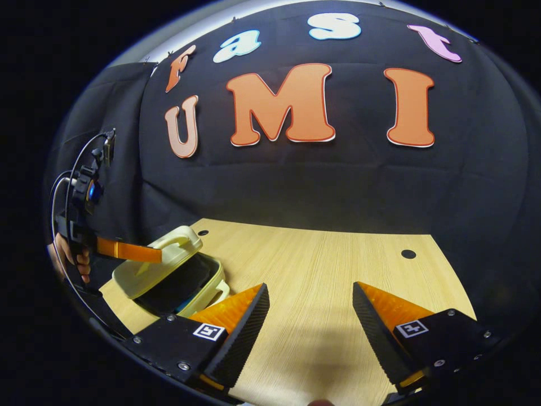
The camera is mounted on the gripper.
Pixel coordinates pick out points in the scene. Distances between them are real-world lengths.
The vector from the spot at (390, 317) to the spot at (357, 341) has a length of 298mm.
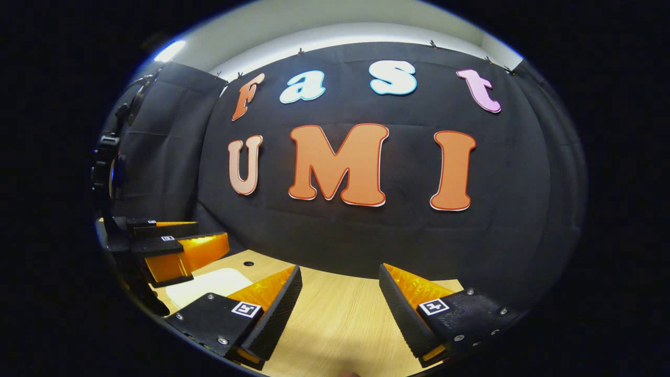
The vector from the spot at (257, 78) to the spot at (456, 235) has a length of 1325mm.
